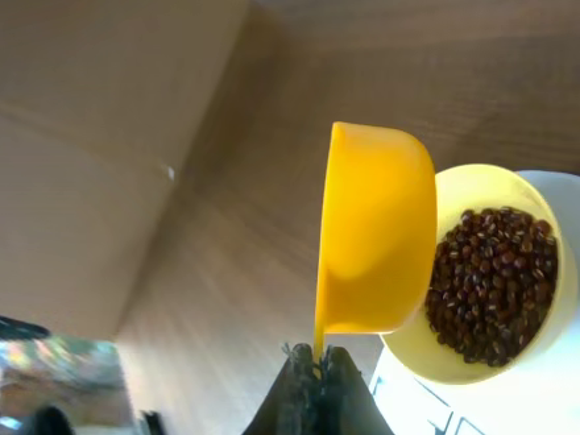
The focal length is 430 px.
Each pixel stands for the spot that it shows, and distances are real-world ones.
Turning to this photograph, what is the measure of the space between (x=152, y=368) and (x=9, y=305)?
13.87 inches

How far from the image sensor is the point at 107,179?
89.0cm

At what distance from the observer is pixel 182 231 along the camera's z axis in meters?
0.82

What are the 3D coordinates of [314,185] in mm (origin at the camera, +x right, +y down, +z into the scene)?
(30, -38, 509)

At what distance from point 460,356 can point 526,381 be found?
37 mm

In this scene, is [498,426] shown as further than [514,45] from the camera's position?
No

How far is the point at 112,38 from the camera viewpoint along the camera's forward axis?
2.711ft

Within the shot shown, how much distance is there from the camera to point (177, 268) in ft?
2.58

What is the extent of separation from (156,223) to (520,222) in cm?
82.8

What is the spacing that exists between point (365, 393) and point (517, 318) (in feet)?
0.63

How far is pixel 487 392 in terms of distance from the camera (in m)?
0.23

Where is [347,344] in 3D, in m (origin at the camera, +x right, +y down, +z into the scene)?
(0.053, 0.115, 0.387)

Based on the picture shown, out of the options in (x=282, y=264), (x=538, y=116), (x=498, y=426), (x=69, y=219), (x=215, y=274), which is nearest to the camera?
(x=498, y=426)

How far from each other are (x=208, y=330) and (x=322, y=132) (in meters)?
0.32

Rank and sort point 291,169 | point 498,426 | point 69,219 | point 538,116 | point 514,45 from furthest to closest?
point 69,219
point 291,169
point 514,45
point 538,116
point 498,426

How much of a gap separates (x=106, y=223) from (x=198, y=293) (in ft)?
1.14

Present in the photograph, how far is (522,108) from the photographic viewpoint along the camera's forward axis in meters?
0.31

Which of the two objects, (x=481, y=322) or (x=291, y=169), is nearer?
(x=481, y=322)

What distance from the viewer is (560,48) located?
0.30 meters

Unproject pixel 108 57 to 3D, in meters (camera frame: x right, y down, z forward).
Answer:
(-0.341, -0.304, 0.832)

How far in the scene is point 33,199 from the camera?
2.786 ft

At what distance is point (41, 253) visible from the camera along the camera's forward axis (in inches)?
34.57

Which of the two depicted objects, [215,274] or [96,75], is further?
[96,75]
